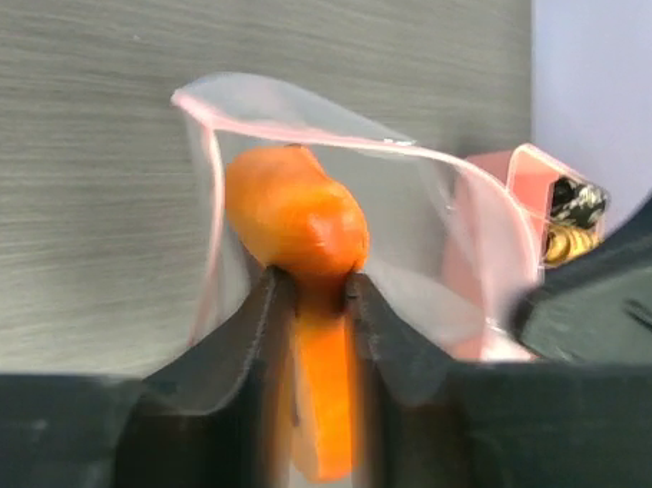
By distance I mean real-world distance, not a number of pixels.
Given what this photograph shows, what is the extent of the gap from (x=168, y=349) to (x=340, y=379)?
33.8 centimetres

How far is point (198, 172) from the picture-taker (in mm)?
461

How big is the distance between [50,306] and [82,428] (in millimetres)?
405

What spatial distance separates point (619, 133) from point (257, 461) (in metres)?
0.81

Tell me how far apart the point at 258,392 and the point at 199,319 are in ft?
1.35

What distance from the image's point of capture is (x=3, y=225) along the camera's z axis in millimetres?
372

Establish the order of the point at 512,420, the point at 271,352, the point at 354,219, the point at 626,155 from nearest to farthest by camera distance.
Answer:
1. the point at 512,420
2. the point at 271,352
3. the point at 354,219
4. the point at 626,155

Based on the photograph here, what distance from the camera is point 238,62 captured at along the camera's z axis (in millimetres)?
479

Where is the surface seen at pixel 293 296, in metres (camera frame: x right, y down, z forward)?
(-0.008, 0.012, 0.130)

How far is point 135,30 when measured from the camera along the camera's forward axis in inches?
16.50

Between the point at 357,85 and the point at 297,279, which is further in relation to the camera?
the point at 357,85

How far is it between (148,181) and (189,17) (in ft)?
0.45

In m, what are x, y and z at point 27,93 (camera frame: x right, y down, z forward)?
(-0.202, -0.102, 0.375)

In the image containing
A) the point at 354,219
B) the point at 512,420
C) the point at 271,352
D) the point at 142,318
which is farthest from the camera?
the point at 142,318

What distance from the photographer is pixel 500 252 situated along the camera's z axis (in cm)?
14.7

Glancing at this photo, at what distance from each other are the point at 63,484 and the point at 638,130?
33.04 inches

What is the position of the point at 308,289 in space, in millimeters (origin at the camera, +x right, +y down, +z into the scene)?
(-4, 11, 138)

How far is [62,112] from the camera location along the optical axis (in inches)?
15.38

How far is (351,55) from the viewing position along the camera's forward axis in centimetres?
56.2

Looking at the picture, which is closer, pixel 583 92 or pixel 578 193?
pixel 578 193

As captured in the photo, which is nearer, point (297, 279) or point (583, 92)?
point (297, 279)

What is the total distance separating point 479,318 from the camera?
0.15 m

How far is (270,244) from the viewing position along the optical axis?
0.14 metres
